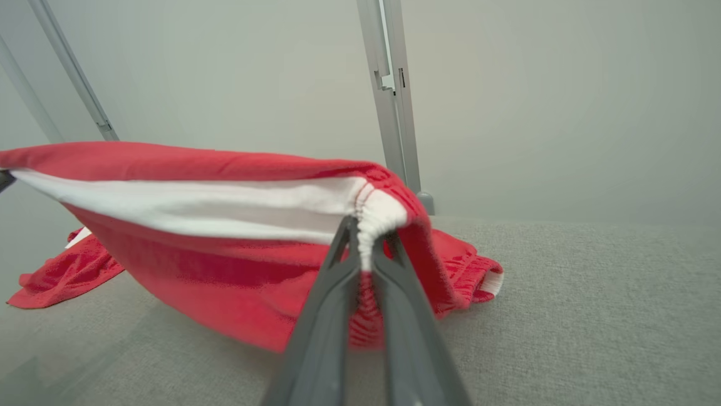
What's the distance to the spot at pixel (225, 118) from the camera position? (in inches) About 31.7 in.
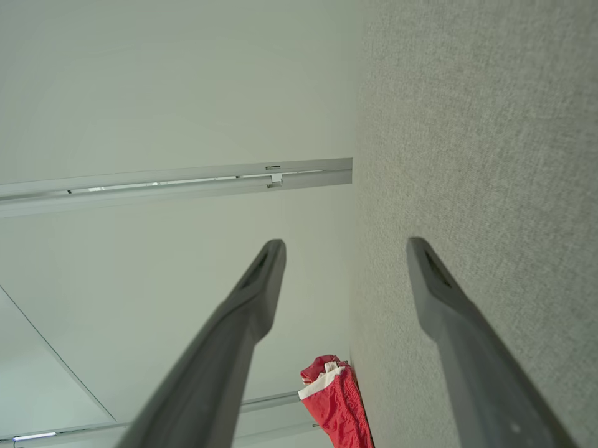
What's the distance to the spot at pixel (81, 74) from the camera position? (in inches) About 25.4 in.
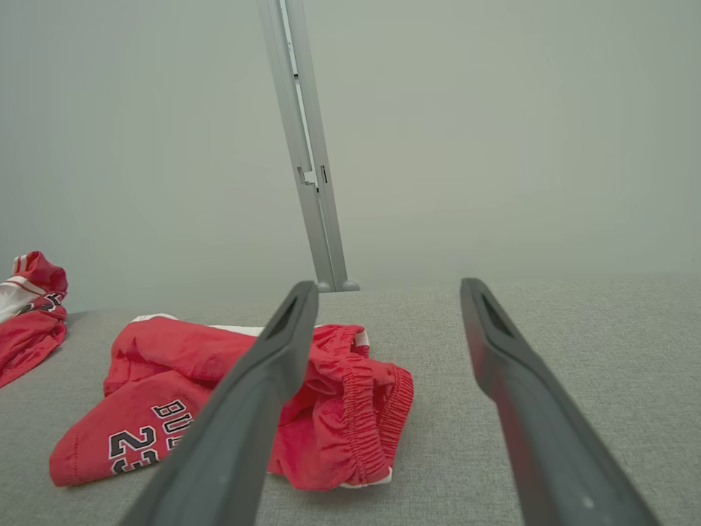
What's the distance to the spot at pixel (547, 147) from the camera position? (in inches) About 25.6 in.
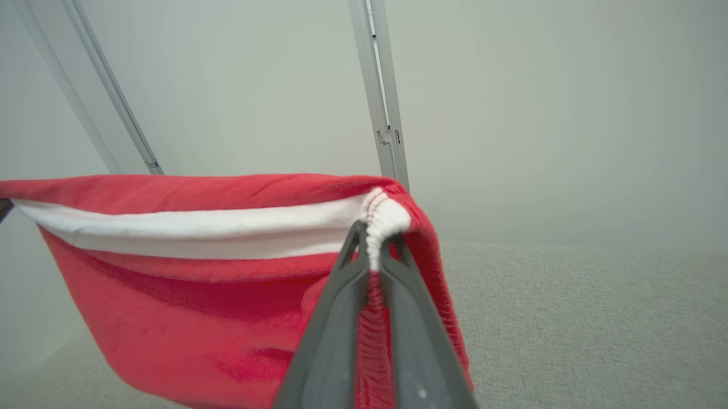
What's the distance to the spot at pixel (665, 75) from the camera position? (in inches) About 18.8 in.
